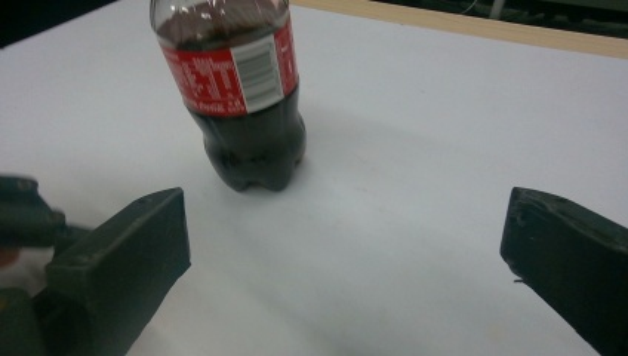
Camera distance of the point at (x=138, y=291), in cm? Digits only.
6.7
Camera distance of the point at (x=339, y=89), in cm? Digits only.
26.8
Camera distance of the point at (x=110, y=227), in cm? Digits only.
6.8
